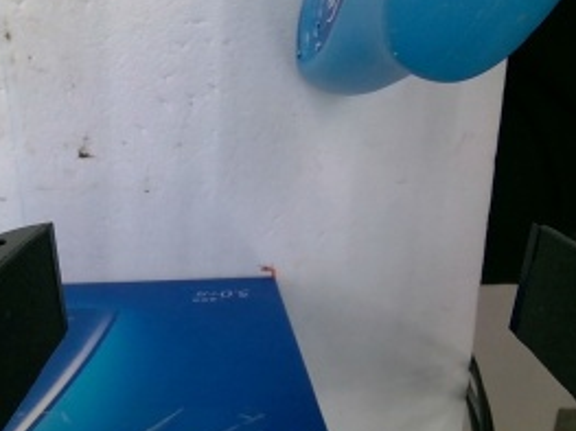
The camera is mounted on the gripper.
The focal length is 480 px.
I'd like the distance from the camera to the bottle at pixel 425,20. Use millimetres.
Depth: 136 millimetres.

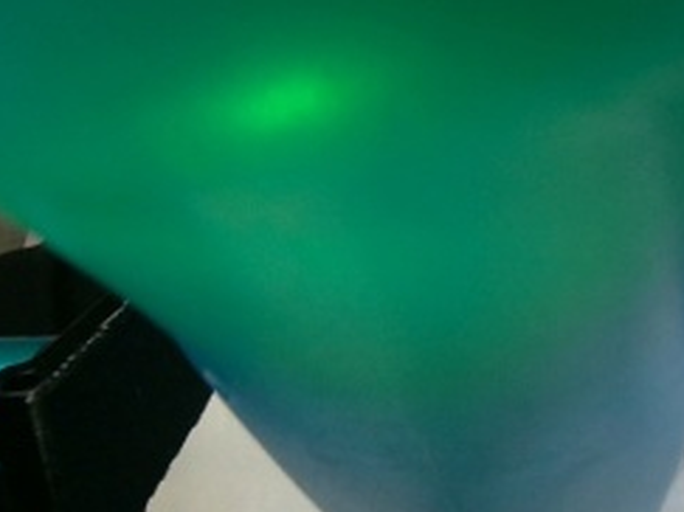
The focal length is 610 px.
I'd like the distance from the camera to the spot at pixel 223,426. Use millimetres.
Depth: 181 millimetres.

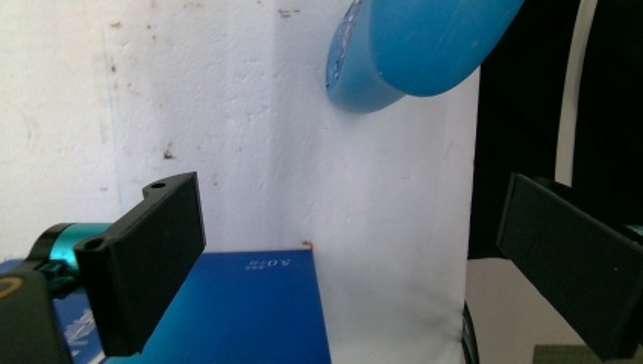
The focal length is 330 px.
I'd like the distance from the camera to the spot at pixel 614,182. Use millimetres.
Depth: 330 millimetres.

